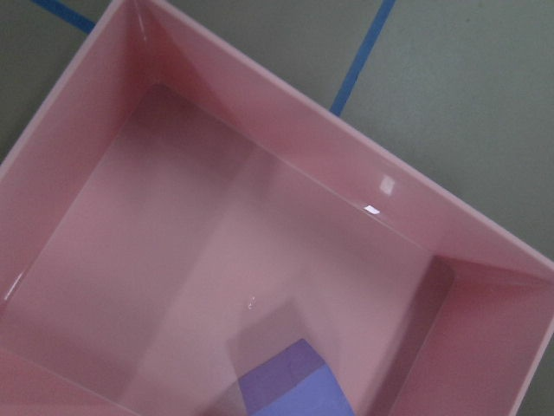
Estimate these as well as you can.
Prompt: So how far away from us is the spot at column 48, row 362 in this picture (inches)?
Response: 11.4 inches.

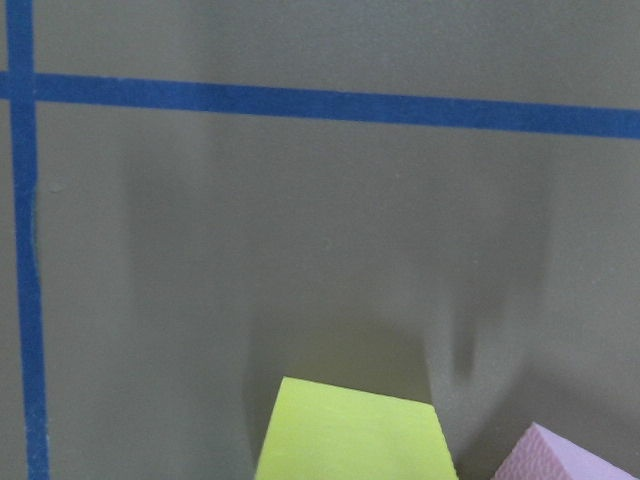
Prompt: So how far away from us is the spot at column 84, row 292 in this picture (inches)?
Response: 7.2 inches.

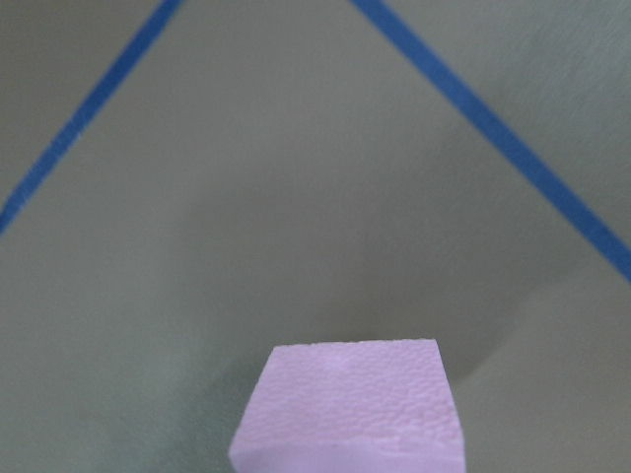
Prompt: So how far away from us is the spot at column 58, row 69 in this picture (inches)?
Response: 9.2 inches.

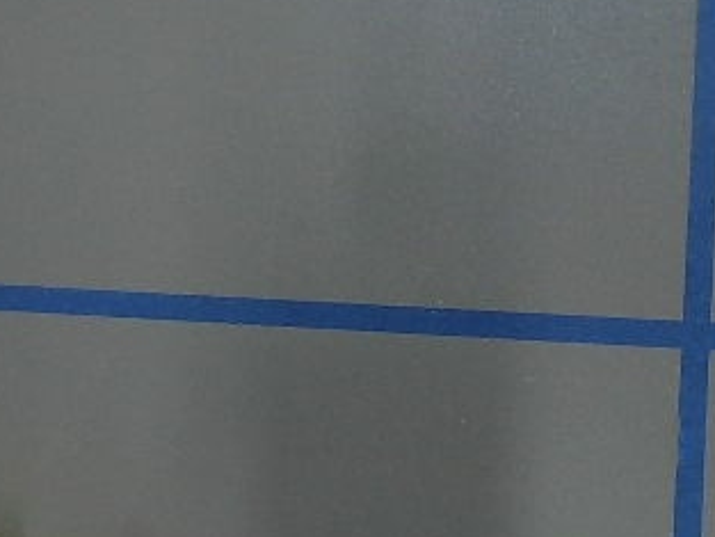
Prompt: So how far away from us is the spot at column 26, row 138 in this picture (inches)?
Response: 16.6 inches.

